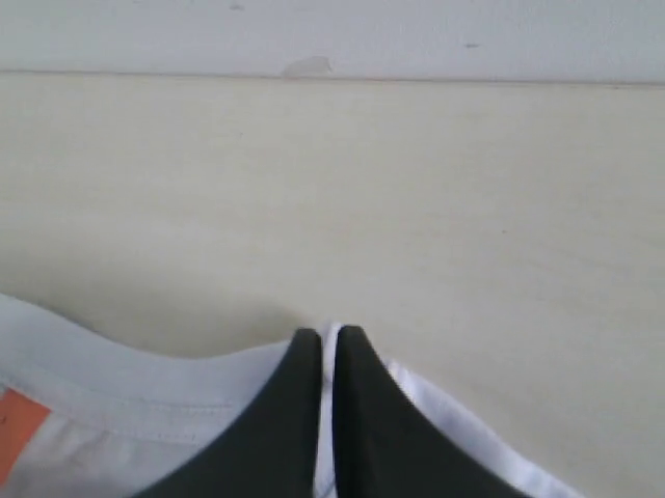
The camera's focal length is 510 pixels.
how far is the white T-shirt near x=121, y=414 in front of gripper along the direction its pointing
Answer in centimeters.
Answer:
2.5 cm from the fingertips.
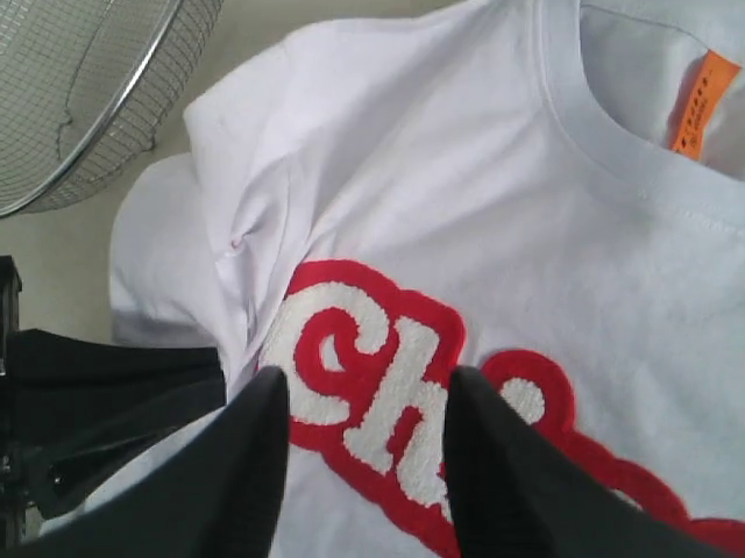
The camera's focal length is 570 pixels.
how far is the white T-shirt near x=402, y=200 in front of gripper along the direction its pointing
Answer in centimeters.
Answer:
15.7 cm from the fingertips.
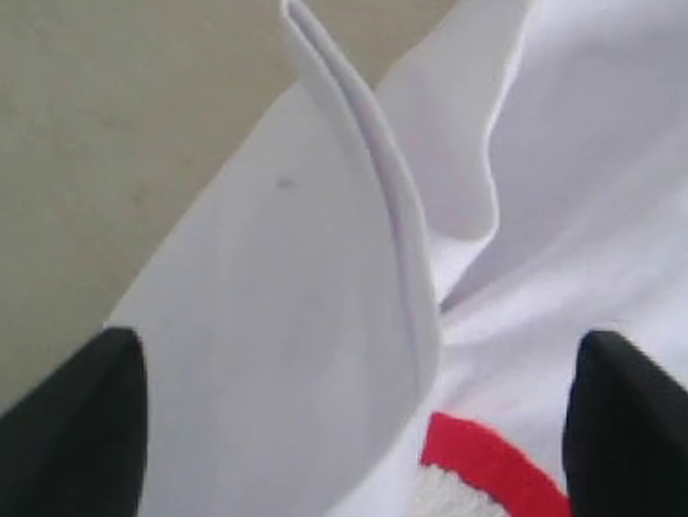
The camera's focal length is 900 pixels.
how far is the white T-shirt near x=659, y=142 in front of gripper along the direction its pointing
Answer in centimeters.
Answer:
8.9 cm from the fingertips.
